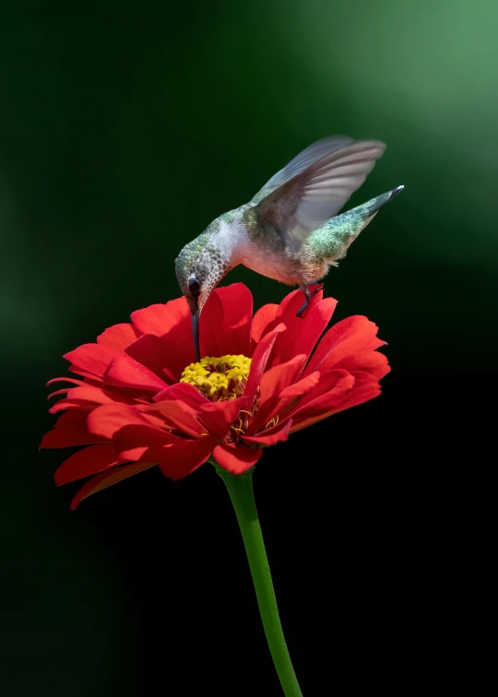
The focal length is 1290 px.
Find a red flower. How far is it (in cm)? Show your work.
Location: (212, 391)
Endpoints: (43, 438), (381, 341)
Size in pixels = sqrt((381 - 43)**2 + (438 - 341)**2) = 352 px
Actual size ~ 10.1 cm
Distance = focal length * actual size / size in pixels = 1290 * 10.1 / 352 = 37.0 cm
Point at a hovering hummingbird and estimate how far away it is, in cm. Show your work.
Location: (286, 224)
Endpoints: (186, 296), (384, 150)
Size in pixels = sqrt((384 - 186)**2 + (296 - 150)**2) = 246 px
Actual size ~ 8.3 cm
Distance = focal length * actual size / size in pixels = 1290 * 8.3 / 246 = 43.5 cm
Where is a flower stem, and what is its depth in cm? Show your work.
Location: (260, 575)
Endpoints: (236, 476), (291, 695)
Size in pixels = sqrt((291 - 236)**2 + (695 - 476)**2) = 226 px
Actual size ~ 6.1 cm
Distance = focal length * actual size / size in pixels = 1290 * 6.1 / 226 = 34.8 cm
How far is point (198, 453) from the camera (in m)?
0.340
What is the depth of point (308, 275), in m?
0.448
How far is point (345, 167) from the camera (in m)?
0.425
